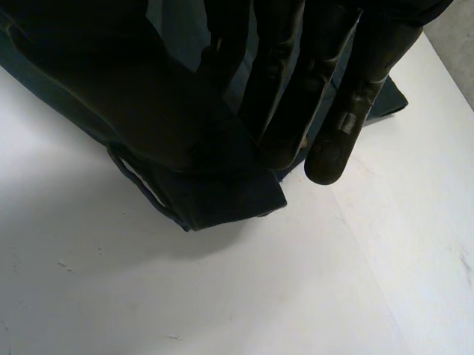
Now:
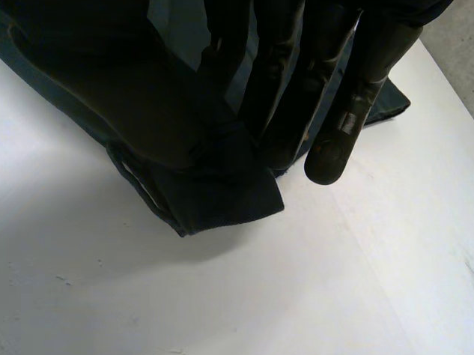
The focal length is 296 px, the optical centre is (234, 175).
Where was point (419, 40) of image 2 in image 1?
[424, 36]
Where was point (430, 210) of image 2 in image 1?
[429, 207]
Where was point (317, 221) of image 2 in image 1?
[316, 217]
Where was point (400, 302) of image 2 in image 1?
[395, 297]
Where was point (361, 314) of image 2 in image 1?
[356, 308]
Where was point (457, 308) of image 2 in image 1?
[451, 303]
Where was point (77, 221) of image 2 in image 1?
[80, 214]
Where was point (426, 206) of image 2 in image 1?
[424, 203]
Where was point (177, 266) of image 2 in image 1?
[177, 259]
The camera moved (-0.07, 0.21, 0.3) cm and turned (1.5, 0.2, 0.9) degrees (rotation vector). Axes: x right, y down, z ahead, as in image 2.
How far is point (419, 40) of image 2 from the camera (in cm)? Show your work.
Same point in image 1: (424, 36)
Lens distortion: small
With the camera's turn undone = (424, 36) rotated by (-1.5, -0.2, -0.9) degrees = (418, 43)
Parallax in y = 43 - 40 = 3 px, too small to triangulate
Depth by eye ≈ 62.7 cm
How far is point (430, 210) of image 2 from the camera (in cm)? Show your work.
Same point in image 1: (429, 207)
Lens distortion: small
With the camera's turn undone = (429, 207) rotated by (-1.5, -0.2, -0.9) degrees = (429, 212)
Parallax in y = 212 - 210 = 2 px, too small to triangulate
Depth by eye ≈ 33.1 cm
